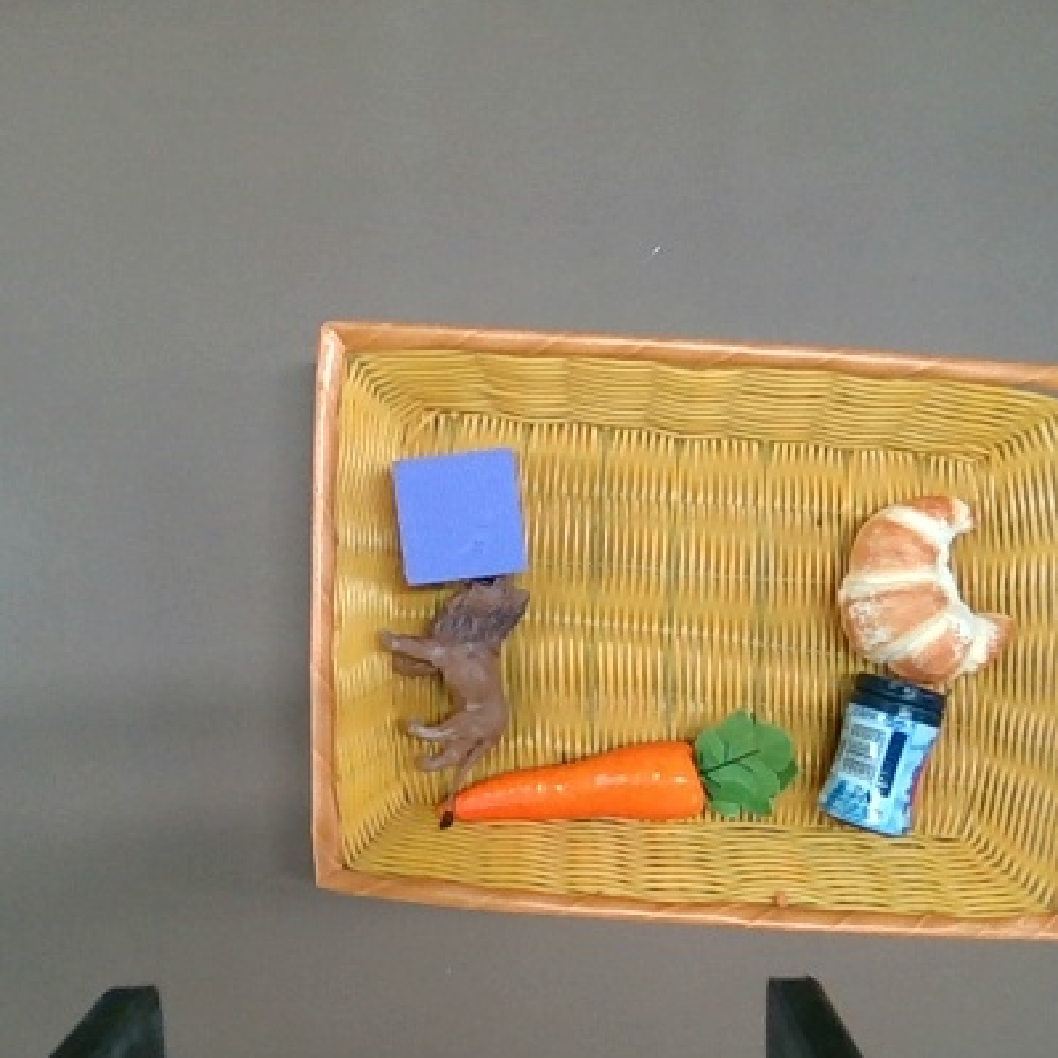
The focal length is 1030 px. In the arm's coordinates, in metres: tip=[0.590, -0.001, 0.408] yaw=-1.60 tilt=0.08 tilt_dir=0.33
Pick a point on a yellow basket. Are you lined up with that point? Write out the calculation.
Yellow basket: pixel (704, 356)
Where the gripper would land: (532, 705)
Gap right in the picture ≈ 0.086 m
Gap up in the picture ≈ 0.174 m
Picture right, in the arm's axes = (cos(yaw), sin(yaw)) = (cos(-1.60), sin(-1.60)) = (-0.029, -1.000)
Picture up, in the arm's axes = (-sin(yaw), cos(yaw)) = (1.000, -0.029)
Move = gap right × picture right + gap up × picture up = 0.086 × (-0.029, -1.000) + 0.174 × (1.000, -0.029) = (0.172, -0.091) m
Target = tip + move = (0.590, -0.001) + (0.172, -0.091) = (0.762, -0.092) m
Distance to move = √(0.172² + (-0.091)²) = 0.195 m
Lined up (within 0.02 m)? 0.195 ≥ 0.02, so no
